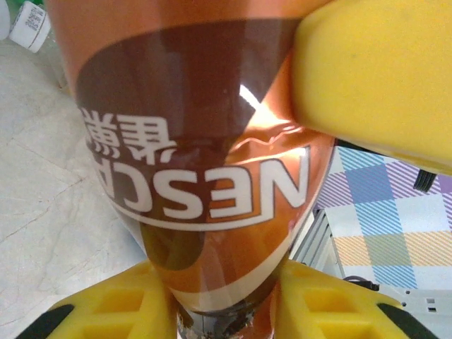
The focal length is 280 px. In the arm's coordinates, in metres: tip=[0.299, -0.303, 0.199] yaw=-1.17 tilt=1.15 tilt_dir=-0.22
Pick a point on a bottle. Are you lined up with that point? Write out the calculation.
Bottle: at (205, 140)
Going straight down, the gripper lands at: (23, 279)
Error right in the picture ~ -0.050 m, ignoring height (the point only appears right of the landing spot because of the viewpoint)
Error up in the picture ~ 0.019 m
Picture right, in the arm's axes = (cos(yaw), sin(yaw)) = (cos(-1.17), sin(-1.17)) = (0.390, -0.921)
Picture up, in the arm's axes = (-sin(yaw), cos(yaw)) = (0.921, 0.390)
Move = error right * picture right + error up * picture up = -0.050 * (0.390, -0.921) + 0.019 * (0.921, 0.390) = (-0.002, 0.053) m
New position = tip + move = (0.299, -0.303) + (-0.002, 0.053) = (0.297, -0.250) m
Distance to move = sqrt((-0.002)**2 + 0.053**2) = 0.053 m
Lined up (within 0.02 m)? 0.053 >= 0.02, so no
